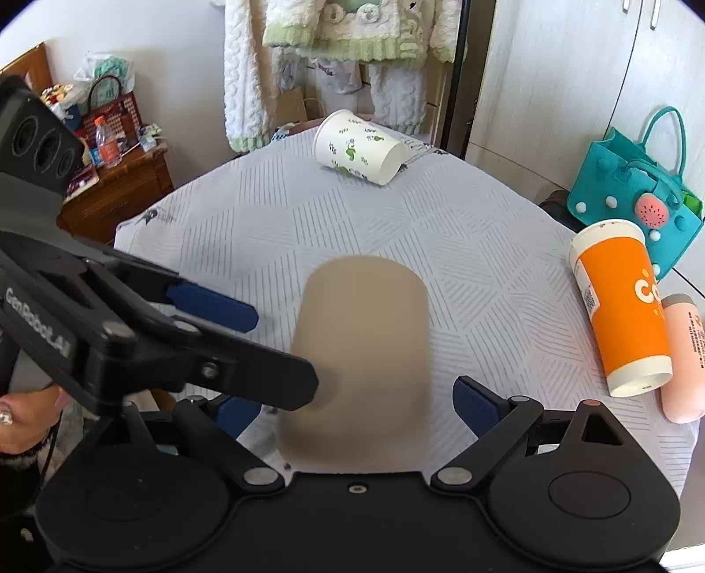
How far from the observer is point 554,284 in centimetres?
26.5

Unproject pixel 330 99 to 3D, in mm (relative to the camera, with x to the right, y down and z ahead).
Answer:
(-113, -880, 1190)

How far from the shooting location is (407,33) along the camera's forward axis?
1.649 feet

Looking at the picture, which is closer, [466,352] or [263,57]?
[466,352]

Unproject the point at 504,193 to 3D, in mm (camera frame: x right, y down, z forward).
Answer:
(175, -135, 345)

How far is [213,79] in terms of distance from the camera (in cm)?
105.2

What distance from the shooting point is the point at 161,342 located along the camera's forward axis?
0.07 metres

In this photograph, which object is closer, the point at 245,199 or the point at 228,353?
the point at 228,353

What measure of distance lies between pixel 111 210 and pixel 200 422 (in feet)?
3.53

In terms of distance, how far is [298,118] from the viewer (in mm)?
1246

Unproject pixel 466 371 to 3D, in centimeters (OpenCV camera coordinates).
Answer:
(7.5, 4.4, 21.2)

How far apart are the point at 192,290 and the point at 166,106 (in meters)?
1.33

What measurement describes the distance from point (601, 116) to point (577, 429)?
2.785ft

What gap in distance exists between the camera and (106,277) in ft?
0.28

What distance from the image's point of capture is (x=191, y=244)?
275 mm

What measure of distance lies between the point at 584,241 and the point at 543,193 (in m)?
0.68

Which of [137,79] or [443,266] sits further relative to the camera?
[137,79]

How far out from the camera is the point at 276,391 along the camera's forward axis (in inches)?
3.92

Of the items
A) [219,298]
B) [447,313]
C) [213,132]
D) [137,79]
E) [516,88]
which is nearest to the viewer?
[219,298]

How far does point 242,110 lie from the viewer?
2.456 feet

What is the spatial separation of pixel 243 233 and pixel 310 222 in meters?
0.06

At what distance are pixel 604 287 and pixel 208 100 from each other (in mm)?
1509

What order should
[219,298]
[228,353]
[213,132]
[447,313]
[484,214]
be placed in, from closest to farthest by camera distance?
[228,353]
[219,298]
[447,313]
[484,214]
[213,132]
